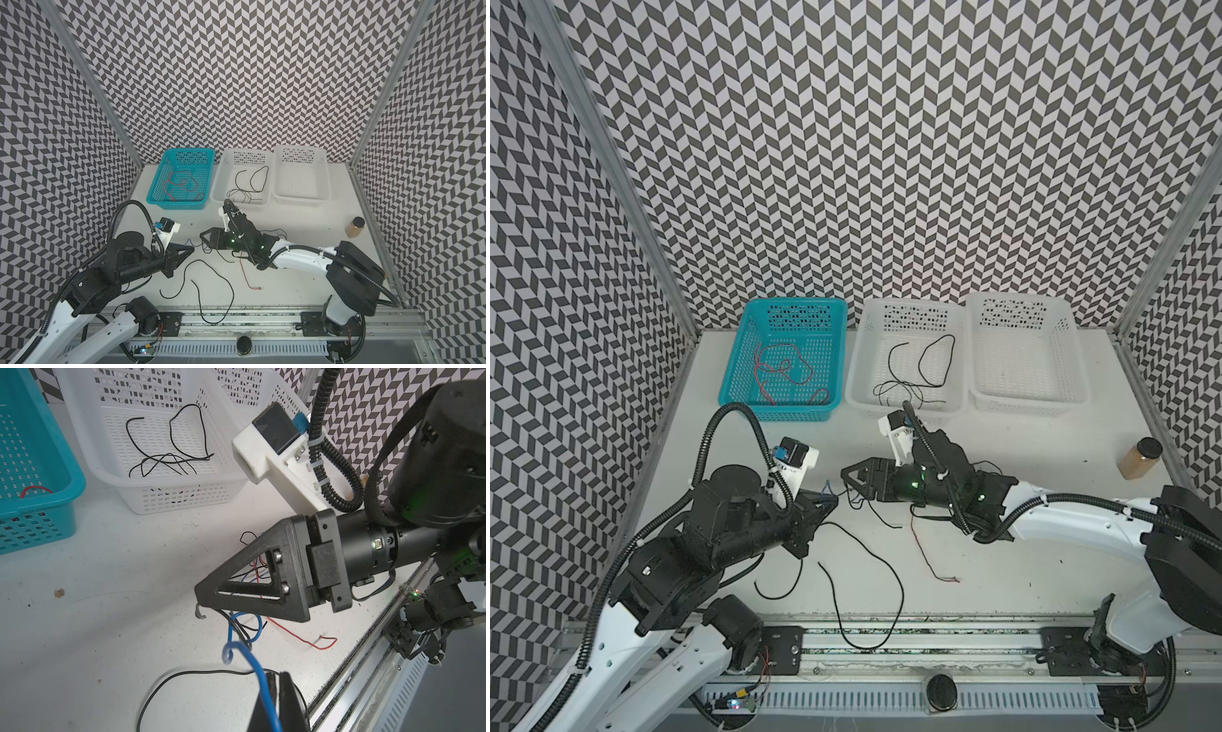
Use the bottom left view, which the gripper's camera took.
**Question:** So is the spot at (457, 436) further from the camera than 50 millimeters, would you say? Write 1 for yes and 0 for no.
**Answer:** 1

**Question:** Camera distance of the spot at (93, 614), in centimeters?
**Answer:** About 30.5 centimeters.

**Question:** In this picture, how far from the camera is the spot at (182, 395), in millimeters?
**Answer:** About 567 millimeters.

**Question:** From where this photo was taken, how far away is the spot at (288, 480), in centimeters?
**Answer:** About 15.4 centimeters.

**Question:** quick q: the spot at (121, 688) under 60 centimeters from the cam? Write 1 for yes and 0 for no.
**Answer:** 1

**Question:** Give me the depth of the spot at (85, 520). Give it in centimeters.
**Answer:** About 37.5 centimeters.

